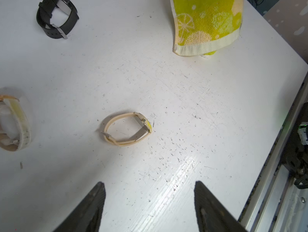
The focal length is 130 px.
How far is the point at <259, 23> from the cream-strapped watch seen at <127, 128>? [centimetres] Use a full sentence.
distance from the point at <259, 23> to the cream-strapped watch seen at <127, 128> is roughly 50.2 cm
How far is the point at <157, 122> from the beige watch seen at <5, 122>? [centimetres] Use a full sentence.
distance from the point at <157, 122> to the beige watch seen at <5, 122> is roughly 21.3 cm
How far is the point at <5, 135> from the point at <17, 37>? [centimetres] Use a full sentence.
distance from the point at <5, 135> to the point at <17, 37> is roughly 15.1 cm
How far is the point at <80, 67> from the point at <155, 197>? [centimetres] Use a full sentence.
distance from the point at <80, 67> to the point at <155, 197> is roughly 23.3 cm
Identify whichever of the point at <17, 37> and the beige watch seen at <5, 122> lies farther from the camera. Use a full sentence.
Of the point at <17, 37> and the beige watch seen at <5, 122>, the more remote from the camera is the point at <17, 37>.
